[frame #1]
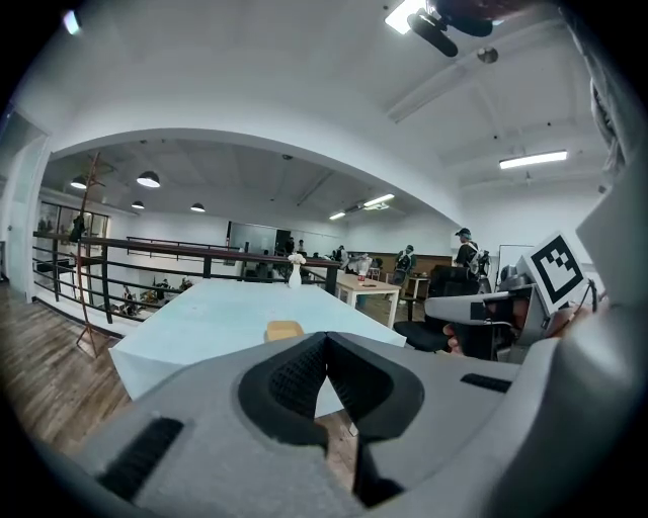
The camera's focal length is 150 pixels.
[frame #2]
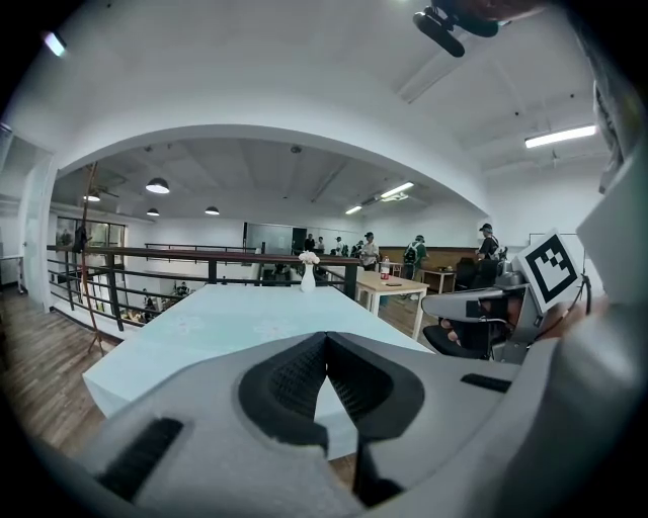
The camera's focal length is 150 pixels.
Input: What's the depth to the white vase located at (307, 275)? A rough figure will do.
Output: 1.1 m
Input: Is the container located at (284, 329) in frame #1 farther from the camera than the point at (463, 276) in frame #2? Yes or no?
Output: no
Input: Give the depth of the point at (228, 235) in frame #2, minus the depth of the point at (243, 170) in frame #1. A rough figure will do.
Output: 1.2 m
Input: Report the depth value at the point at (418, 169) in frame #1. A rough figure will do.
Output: 2.2 m
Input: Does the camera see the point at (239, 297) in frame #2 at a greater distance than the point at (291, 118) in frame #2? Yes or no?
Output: no
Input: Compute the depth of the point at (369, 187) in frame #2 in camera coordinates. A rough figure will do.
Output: 4.9 m
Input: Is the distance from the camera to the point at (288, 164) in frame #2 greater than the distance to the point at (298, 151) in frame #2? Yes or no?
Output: yes
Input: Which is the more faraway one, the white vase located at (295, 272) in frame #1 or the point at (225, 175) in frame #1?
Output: the point at (225, 175) in frame #1
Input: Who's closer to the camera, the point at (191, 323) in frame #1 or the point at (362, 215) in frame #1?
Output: the point at (191, 323) in frame #1
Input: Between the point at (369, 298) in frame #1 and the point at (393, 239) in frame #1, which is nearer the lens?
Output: the point at (369, 298) in frame #1
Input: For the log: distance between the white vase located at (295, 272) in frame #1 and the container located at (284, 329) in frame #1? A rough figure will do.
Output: 0.7 m
